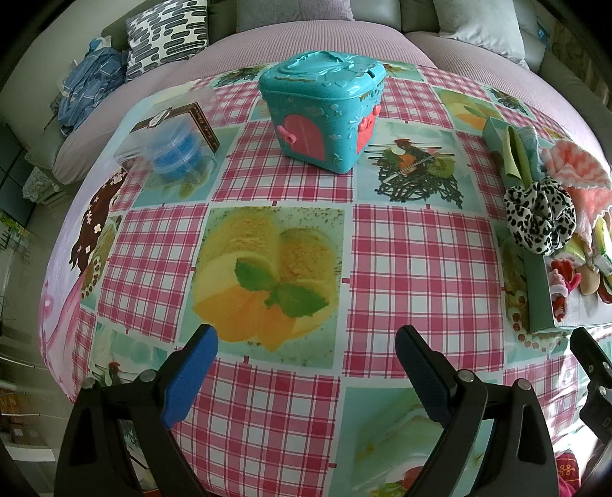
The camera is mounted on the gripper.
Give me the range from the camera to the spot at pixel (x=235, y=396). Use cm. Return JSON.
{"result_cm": 13.1}
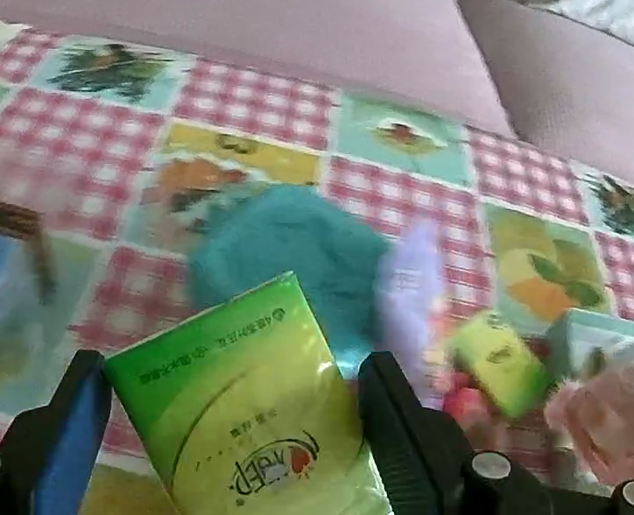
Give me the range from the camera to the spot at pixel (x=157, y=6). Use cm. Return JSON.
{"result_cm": 48.8}
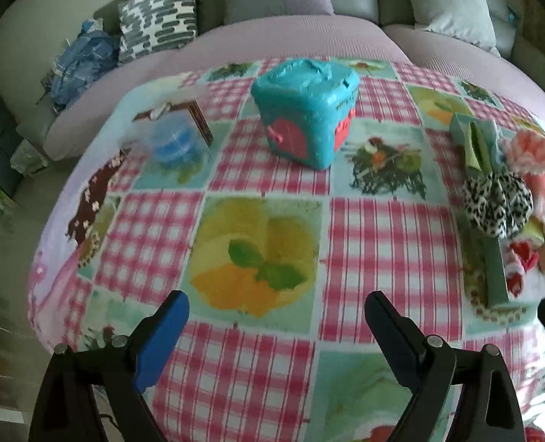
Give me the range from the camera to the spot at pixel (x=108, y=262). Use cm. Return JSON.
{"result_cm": 21.2}
